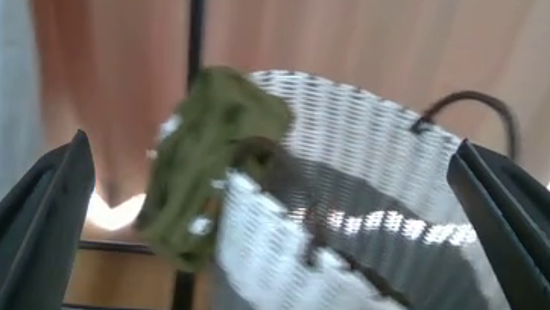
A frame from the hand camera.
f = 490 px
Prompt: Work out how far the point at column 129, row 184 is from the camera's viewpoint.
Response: Approx. 105.2cm.

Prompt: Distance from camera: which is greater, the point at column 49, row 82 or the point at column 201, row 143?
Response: The point at column 49, row 82.

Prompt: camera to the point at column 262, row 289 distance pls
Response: Approx. 49.3cm.

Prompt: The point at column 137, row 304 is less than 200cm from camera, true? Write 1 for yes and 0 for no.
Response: 1

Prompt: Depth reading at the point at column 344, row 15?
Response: Approx. 89.9cm.

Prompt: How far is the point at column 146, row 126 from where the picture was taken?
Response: Approx. 96.5cm.

